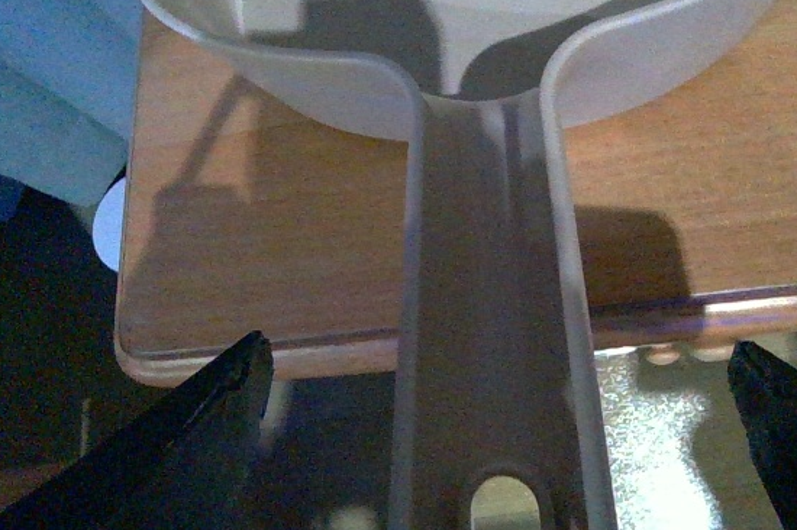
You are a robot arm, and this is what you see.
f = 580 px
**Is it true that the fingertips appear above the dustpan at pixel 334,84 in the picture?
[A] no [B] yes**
[A] no

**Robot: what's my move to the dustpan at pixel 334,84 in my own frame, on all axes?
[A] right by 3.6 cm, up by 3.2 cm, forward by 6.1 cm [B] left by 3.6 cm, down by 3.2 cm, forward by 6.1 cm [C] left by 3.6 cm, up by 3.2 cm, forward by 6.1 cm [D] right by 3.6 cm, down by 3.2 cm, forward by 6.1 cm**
[C] left by 3.6 cm, up by 3.2 cm, forward by 6.1 cm

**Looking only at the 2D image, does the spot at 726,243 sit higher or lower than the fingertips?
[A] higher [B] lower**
[A] higher

